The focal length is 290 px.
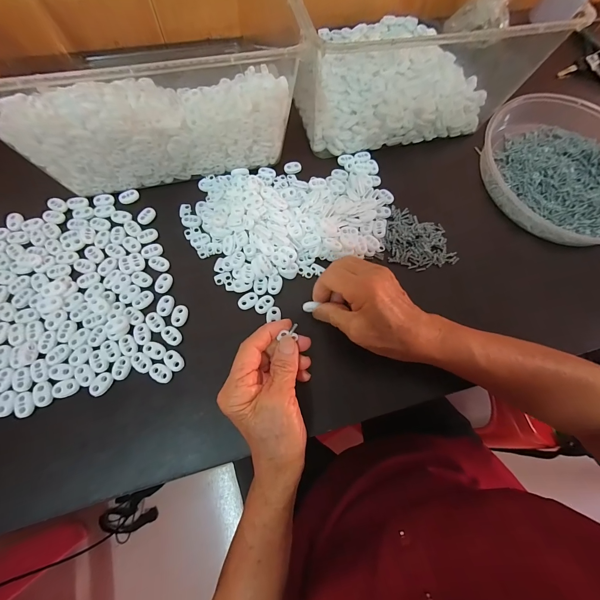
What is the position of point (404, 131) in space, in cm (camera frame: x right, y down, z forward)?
(13.8, -22.3, 38.4)

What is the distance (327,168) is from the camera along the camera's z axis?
1.262 ft

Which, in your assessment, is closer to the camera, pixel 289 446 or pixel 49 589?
pixel 289 446

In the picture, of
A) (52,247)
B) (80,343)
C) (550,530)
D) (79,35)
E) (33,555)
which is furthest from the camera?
(33,555)

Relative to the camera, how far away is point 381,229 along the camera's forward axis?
0.352 metres

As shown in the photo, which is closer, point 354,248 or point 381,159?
point 354,248

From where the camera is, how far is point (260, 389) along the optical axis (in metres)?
0.229

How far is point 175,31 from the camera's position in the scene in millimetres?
451

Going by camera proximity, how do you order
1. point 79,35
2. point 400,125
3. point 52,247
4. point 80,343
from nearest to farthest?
point 80,343 → point 52,247 → point 400,125 → point 79,35

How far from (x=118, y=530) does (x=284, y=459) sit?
3.046 feet

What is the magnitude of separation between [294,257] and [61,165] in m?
0.256

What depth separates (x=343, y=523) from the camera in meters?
0.286

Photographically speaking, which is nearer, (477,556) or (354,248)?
(477,556)

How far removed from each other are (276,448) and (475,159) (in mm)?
449

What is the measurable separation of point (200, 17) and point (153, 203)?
32.9 cm

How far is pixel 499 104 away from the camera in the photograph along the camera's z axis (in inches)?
15.36

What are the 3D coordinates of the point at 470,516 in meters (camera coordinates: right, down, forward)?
(0.138, 0.175, 0.235)

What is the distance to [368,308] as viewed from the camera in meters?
0.242

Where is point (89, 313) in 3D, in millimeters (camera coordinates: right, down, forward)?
(-213, 14, 294)

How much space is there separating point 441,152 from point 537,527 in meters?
0.429

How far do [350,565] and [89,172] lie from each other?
1.492 ft

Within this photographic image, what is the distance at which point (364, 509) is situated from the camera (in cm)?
28.9

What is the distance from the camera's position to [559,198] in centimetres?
38.3
